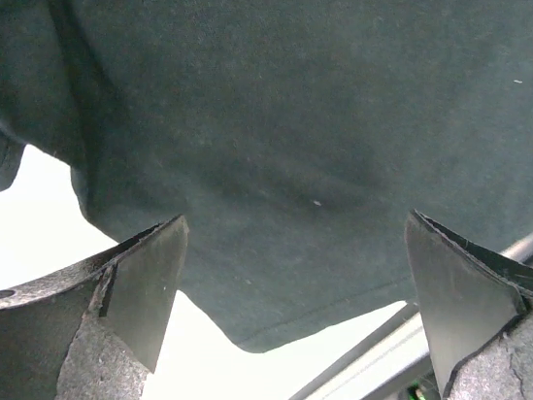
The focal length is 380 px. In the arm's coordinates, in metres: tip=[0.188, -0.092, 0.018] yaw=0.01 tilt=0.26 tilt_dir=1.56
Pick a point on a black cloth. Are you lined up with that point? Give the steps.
Black cloth: pixel (289, 94)
Where the gripper would land: (294, 199)
Gap right in the picture: about -0.002 m
Gap up in the picture: about 0.047 m
Picture right, in the arm's axes = (cos(yaw), sin(yaw)) = (cos(0.01), sin(0.01)) = (1.000, 0.010)
Picture up, in the arm's axes = (-sin(yaw), cos(yaw)) = (-0.010, 1.000)
Move = gap right * picture right + gap up * picture up = -0.002 * (1.000, 0.010) + 0.047 * (-0.010, 1.000) = (-0.002, 0.047) m
Goal = tip + move = (0.188, -0.092) + (-0.002, 0.047) = (0.186, -0.045) m
Length of the move = sqrt((-0.002)^2 + 0.047^2) = 0.047 m
Lined up (within 0.02 m)? 0.047 >= 0.02, so no
